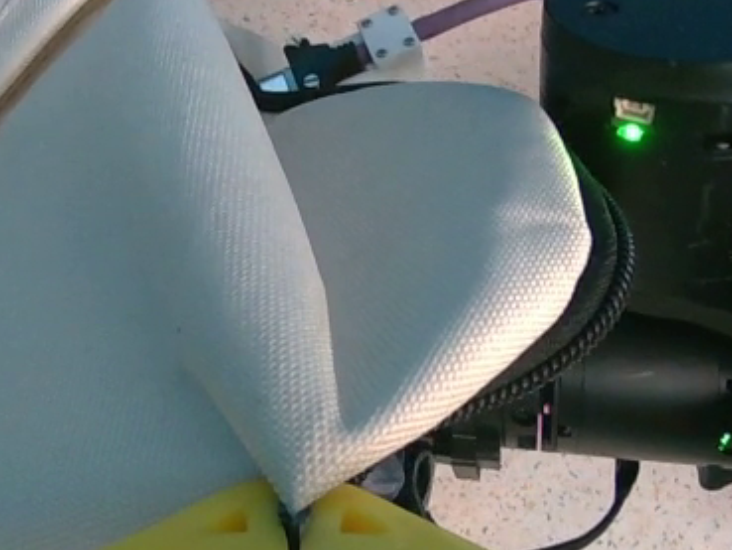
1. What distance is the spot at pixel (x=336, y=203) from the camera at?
5.0 inches.
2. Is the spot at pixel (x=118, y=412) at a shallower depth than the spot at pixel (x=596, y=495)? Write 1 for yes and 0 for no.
1
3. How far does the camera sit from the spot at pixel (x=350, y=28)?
18.4 inches.
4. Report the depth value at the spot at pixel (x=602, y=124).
5.5 inches.
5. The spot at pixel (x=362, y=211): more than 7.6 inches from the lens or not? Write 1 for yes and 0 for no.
0
